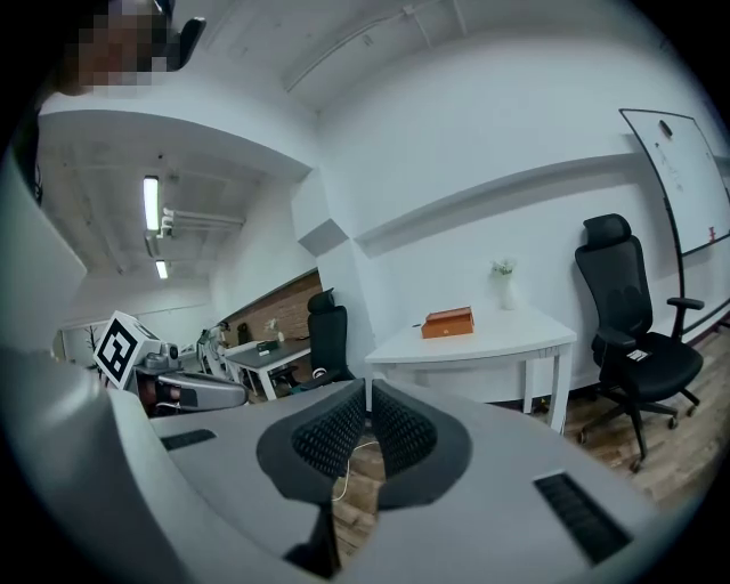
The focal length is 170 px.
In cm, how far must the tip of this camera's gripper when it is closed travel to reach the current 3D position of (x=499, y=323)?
96.0

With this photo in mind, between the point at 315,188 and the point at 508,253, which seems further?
the point at 315,188

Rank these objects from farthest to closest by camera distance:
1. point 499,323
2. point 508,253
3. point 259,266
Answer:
point 259,266, point 508,253, point 499,323

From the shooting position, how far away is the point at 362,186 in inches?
51.60

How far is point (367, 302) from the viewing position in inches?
54.15

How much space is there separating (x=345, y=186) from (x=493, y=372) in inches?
76.51

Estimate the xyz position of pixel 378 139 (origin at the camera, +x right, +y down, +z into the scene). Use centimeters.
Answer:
(10.4, -131.0, 118.3)

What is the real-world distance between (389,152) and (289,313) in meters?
2.304

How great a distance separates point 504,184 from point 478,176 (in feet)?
0.725

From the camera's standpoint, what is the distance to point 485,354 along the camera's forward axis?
1.816 feet

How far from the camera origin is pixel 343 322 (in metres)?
1.301

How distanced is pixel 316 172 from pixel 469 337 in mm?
1691

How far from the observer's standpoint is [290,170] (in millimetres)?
1299

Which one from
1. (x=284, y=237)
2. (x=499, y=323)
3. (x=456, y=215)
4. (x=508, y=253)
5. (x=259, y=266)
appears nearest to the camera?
(x=499, y=323)

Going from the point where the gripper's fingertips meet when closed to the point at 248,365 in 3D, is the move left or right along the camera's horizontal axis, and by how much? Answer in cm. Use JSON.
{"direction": "left", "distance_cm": 106.2}

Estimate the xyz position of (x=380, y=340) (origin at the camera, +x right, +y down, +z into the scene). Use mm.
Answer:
(120, 392, 1387)

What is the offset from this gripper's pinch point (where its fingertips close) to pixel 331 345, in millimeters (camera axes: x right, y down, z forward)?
(-275, 374, 1255)

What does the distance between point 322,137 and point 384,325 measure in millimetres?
2099

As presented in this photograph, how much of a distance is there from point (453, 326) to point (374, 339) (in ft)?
2.243

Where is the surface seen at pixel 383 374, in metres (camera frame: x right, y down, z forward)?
(0.090, 0.413, 0.818)

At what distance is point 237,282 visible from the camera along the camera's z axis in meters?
3.172

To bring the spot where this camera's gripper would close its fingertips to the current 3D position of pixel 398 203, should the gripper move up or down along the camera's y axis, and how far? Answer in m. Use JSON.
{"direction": "up", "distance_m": 0.711}

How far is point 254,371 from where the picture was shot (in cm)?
124.9

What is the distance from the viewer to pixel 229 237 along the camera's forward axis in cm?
337.4

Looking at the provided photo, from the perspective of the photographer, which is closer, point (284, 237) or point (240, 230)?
point (284, 237)

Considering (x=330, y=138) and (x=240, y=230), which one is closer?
(x=330, y=138)

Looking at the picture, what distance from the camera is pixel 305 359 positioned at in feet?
7.729
